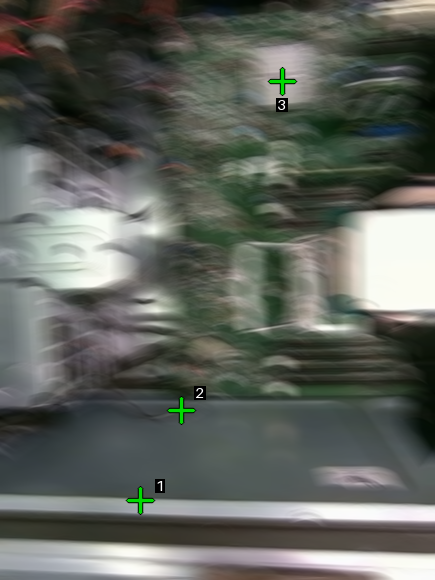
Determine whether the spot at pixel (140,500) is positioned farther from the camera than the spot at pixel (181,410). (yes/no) No
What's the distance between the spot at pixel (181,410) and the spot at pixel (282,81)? 26.3 centimeters
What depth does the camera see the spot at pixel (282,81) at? 26.9 centimeters
